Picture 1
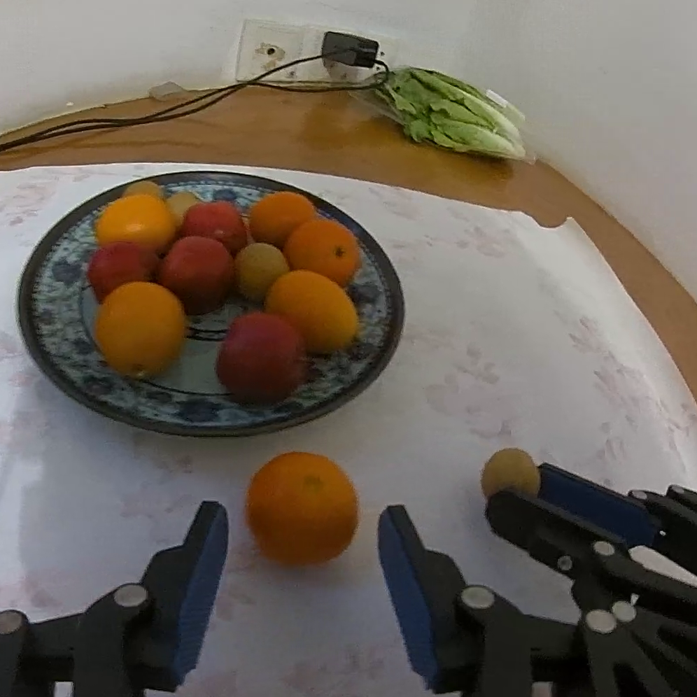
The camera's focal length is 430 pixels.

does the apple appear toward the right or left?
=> left
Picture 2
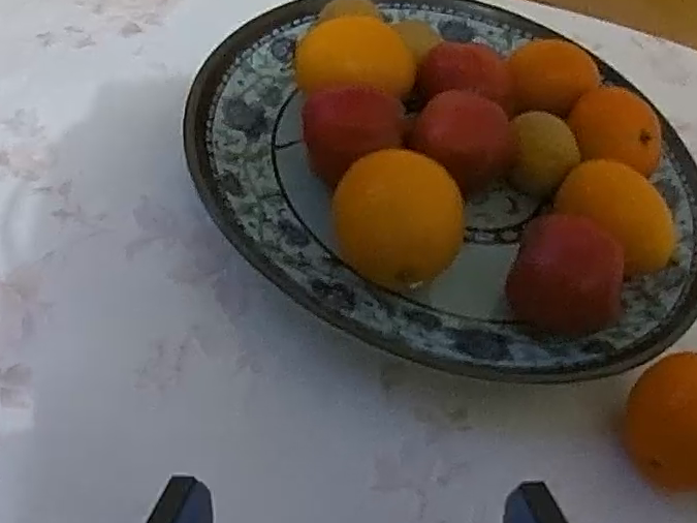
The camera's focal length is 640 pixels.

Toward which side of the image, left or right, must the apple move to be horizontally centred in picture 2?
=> left
